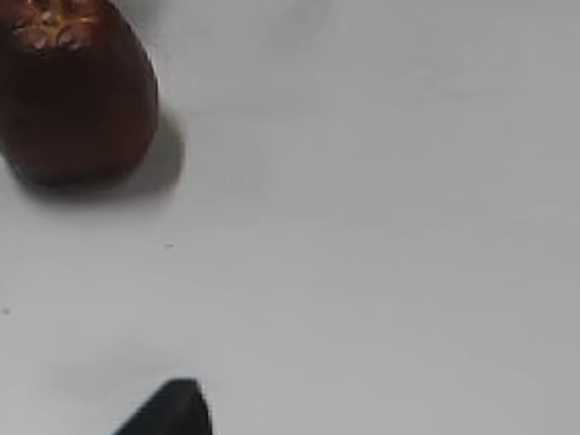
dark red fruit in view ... True.
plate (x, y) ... Not in the image.
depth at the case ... Case not visible.
